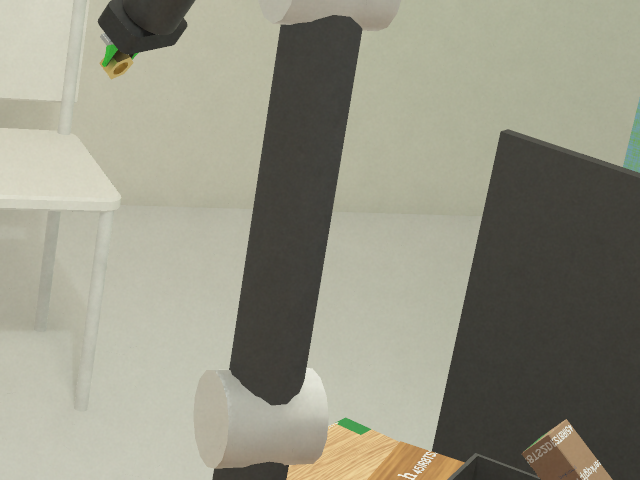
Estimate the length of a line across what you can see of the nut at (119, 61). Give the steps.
True size ≈ 3.2 cm
Endpoints: (105, 71), (128, 56)
Apparent size = sqrt((128 - 105)^2 + (71 - 56)^2) = 27 px
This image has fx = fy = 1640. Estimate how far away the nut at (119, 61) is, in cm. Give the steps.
Depth = focal length * true size / apparent size = 1640 * 3.2 / 27 = 194.4 cm
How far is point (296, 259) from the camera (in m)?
1.387
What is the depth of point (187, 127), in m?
4.489
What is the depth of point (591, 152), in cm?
501.2
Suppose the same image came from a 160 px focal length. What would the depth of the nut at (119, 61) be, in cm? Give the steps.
Depth = focal length * true size / apparent size = 160 * 3.2 / 27 = 19.0 cm
